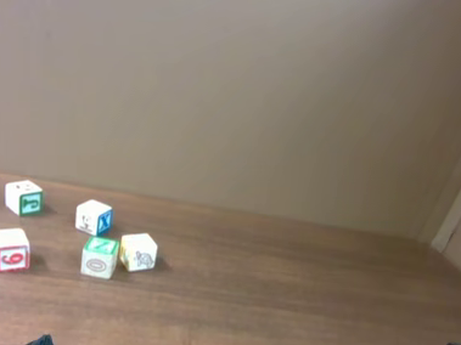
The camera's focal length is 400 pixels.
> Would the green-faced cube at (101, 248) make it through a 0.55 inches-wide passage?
no
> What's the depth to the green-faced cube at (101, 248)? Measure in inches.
16
